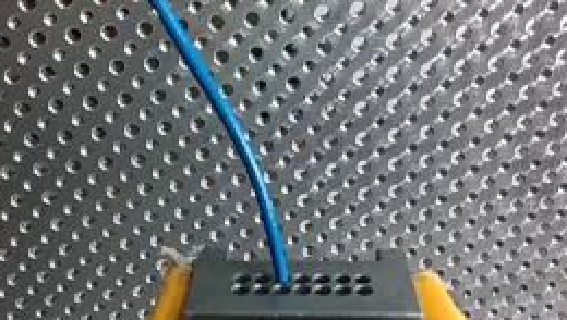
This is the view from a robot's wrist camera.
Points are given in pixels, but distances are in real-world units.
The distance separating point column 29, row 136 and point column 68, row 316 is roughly 137 millimetres.
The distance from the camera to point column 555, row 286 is 464 millimetres.
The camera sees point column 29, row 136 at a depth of 403 millimetres.
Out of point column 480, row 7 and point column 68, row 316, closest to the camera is point column 480, row 7.
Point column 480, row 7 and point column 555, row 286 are 214 millimetres apart.
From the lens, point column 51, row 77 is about 387 millimetres away.
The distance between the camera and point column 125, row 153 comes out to 406 millimetres.
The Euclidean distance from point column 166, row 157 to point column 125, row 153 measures 25 millimetres.
